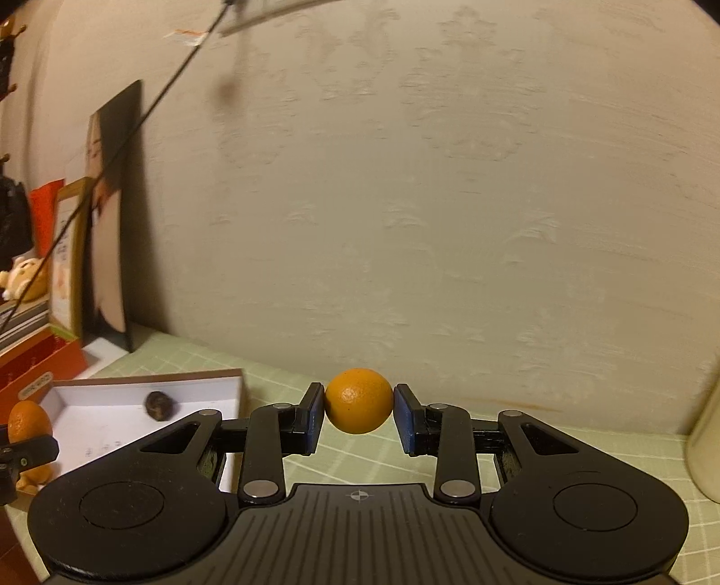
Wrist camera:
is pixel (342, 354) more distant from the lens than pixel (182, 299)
No.
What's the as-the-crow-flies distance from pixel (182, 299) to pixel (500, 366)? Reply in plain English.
Pixel (182, 299) and pixel (500, 366) sit about 51.8 cm from each other.
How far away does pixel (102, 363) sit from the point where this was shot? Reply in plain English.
Measured from the camera, pixel (102, 363) is 47.4 cm away.
